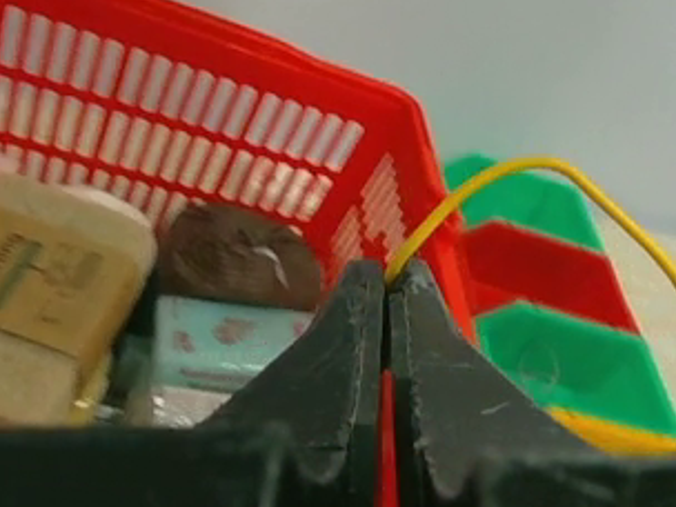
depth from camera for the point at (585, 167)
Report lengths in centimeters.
110.3
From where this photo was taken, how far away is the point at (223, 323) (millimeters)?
553
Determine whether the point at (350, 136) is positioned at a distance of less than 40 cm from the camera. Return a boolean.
false
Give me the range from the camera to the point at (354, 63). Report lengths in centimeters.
92.0
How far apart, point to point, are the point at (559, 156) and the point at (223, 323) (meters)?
0.654
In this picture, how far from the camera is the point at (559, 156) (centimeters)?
108.0
